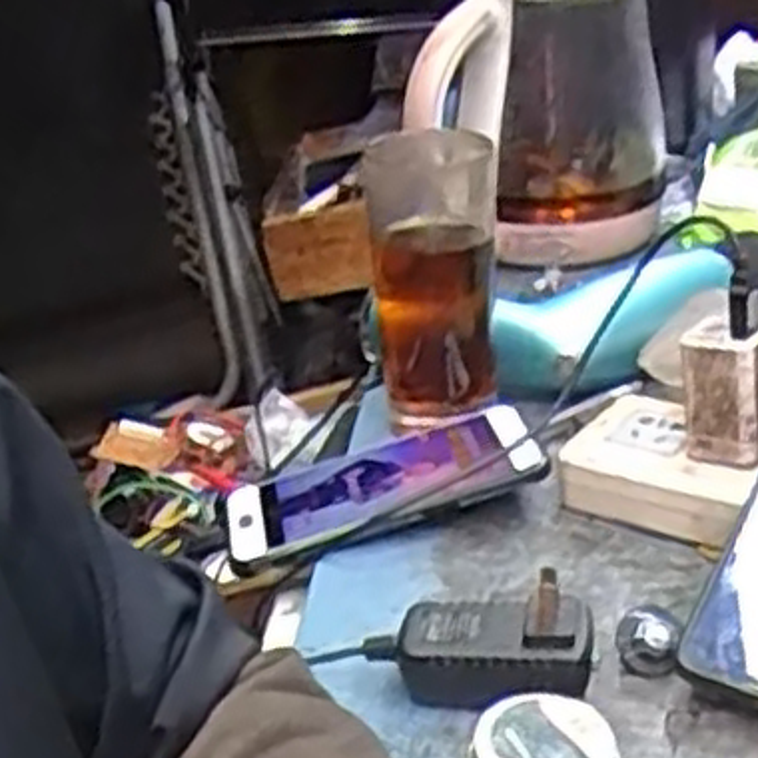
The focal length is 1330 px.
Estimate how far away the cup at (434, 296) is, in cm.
69.9
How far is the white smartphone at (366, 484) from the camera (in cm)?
64.4
